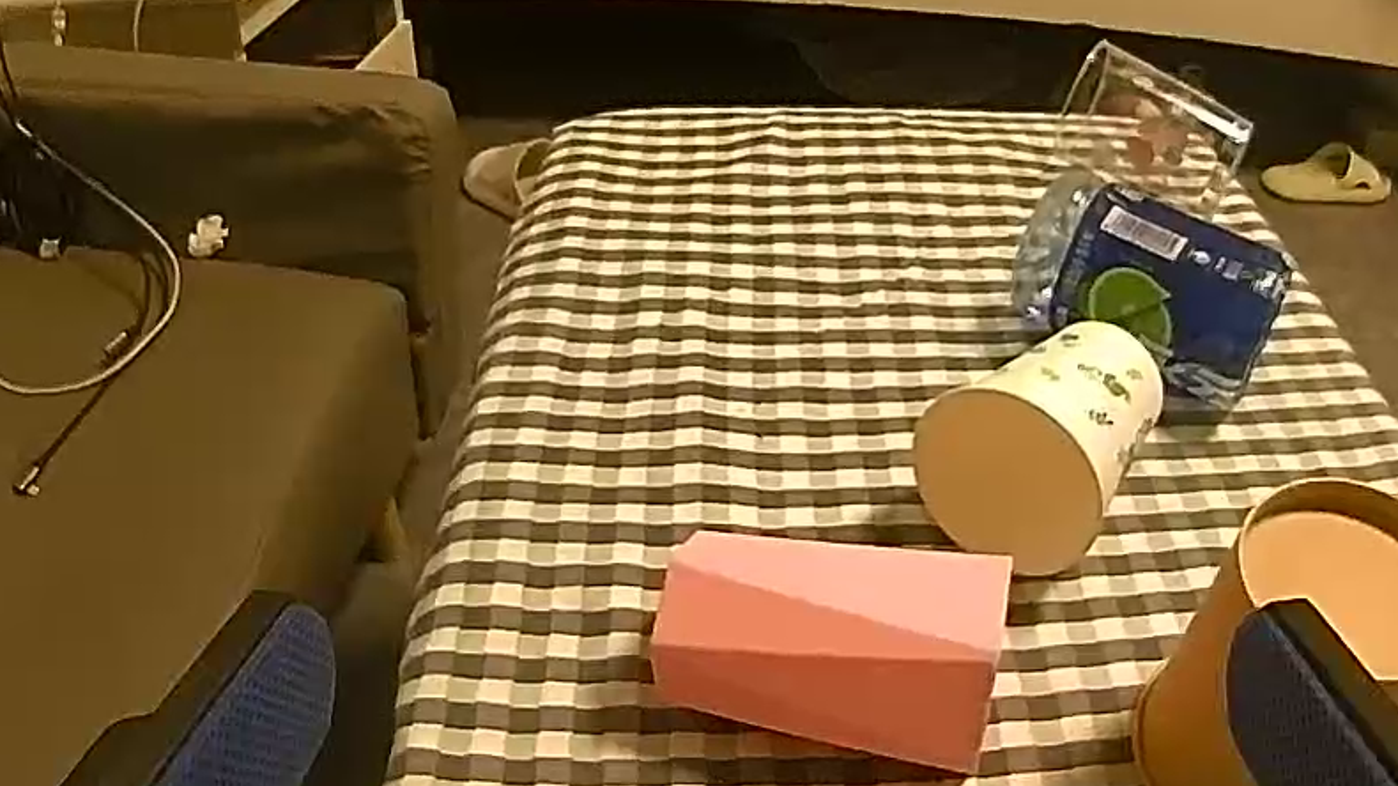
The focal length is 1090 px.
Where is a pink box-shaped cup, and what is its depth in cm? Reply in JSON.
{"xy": [841, 645], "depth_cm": 27.8}
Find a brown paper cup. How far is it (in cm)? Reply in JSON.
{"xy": [1372, 565], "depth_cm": 26.7}
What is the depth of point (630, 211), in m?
0.544
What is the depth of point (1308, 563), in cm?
26.7
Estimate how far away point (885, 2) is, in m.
1.487
